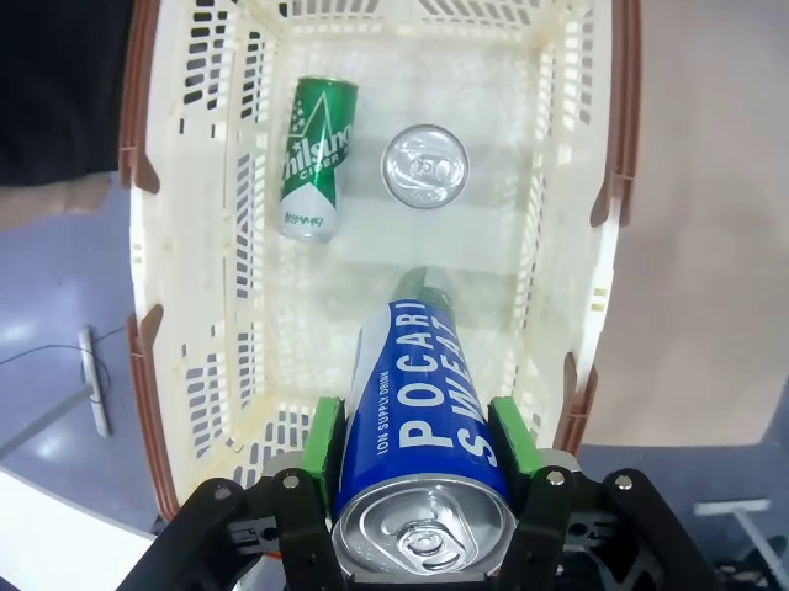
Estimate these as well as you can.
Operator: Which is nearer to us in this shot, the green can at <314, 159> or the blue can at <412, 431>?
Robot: blue can
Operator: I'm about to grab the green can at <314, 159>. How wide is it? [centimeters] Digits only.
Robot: 4.4
